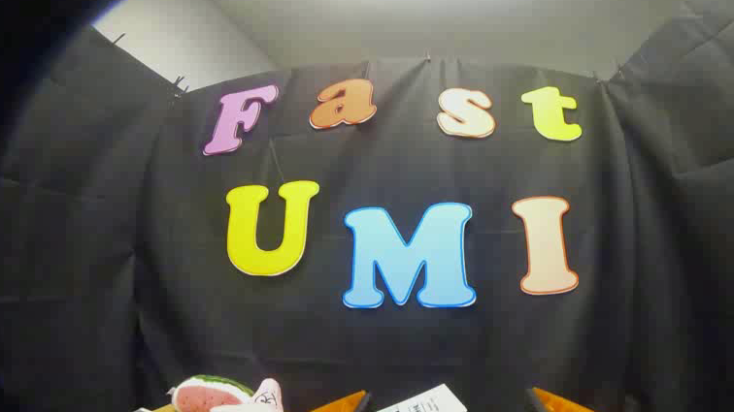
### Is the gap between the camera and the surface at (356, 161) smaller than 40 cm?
No.

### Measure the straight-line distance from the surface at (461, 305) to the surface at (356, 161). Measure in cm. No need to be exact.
60 cm.

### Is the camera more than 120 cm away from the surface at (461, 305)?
No.

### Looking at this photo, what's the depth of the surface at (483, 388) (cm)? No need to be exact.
67 cm.

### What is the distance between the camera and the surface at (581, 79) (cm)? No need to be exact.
103 cm.

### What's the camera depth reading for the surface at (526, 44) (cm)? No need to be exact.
124 cm.

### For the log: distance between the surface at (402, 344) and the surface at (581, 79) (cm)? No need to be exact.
134 cm.

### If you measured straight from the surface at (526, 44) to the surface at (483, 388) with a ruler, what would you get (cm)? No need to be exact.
167 cm.

